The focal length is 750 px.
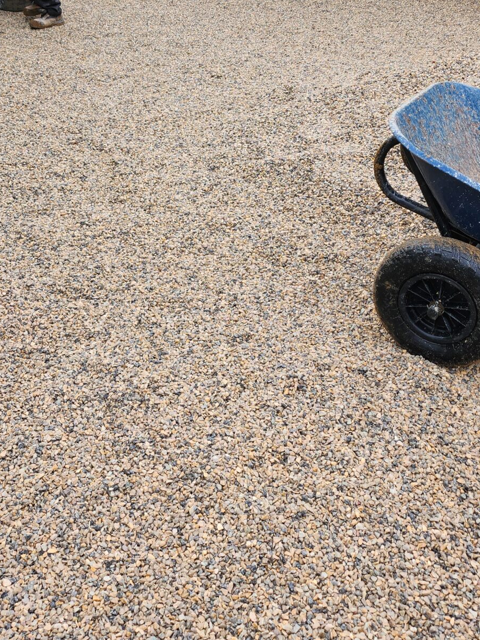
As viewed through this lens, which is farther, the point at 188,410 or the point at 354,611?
the point at 188,410

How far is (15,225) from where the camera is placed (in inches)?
152

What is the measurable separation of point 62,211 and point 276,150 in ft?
4.63

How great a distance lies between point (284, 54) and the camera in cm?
611

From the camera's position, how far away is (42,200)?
4.09 m

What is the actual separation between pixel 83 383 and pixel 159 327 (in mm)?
445

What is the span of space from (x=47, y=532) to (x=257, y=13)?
6.16 metres

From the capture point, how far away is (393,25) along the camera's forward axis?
6793 mm

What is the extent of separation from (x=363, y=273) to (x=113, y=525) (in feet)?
5.66

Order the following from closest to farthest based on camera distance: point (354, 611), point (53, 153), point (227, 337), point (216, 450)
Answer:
point (354, 611) < point (216, 450) < point (227, 337) < point (53, 153)

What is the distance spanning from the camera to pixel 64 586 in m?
2.20

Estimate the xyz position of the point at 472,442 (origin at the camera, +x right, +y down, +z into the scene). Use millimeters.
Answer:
(797, 413, 2667)

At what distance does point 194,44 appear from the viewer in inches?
252

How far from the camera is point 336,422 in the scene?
2.73m

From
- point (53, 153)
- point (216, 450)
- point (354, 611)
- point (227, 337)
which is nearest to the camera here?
point (354, 611)

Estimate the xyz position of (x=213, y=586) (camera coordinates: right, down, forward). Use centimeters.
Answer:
(-8, 74, 221)

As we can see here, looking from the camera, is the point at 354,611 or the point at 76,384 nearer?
the point at 354,611

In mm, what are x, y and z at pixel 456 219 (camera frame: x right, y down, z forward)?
(798, -374, 2762)

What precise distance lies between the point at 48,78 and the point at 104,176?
1.80 meters

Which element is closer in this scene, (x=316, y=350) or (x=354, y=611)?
(x=354, y=611)

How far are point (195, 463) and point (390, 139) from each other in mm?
1396

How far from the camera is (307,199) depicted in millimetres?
4121

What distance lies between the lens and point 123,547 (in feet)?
7.56
